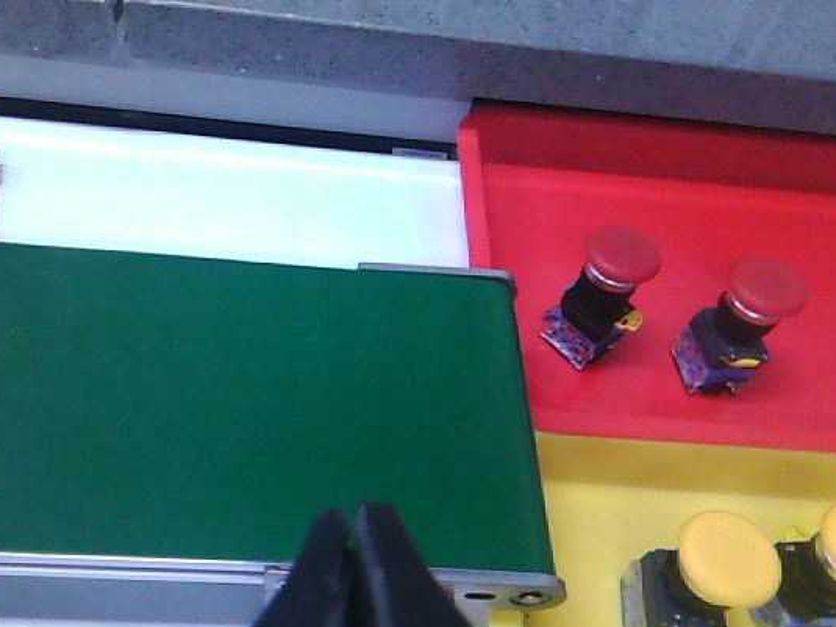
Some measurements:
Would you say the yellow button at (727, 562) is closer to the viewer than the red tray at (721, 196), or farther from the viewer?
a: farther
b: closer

b

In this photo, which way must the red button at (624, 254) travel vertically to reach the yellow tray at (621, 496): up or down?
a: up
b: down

b

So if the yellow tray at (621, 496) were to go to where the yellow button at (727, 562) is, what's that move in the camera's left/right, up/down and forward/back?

0.5 centimeters to the right, 0.7 centimeters down, 9.7 centimeters back.

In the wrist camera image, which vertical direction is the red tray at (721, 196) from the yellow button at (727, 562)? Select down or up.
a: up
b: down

a

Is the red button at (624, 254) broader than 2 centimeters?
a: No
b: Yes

b

